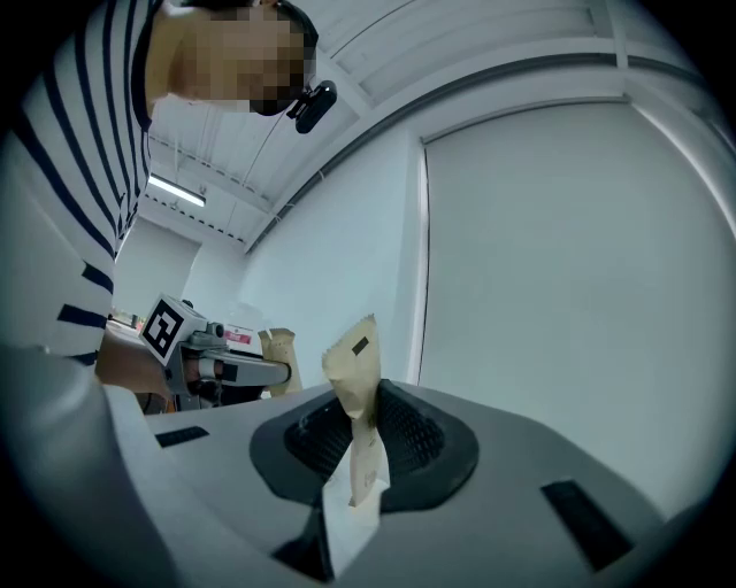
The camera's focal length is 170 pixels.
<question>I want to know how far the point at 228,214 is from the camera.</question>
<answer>240.4 cm</answer>
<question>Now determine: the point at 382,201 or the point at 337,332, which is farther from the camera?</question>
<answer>the point at 382,201</answer>
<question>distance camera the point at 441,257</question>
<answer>62.6 cm</answer>
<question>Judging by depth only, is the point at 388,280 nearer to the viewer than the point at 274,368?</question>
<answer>no</answer>
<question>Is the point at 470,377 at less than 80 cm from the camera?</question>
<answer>yes</answer>
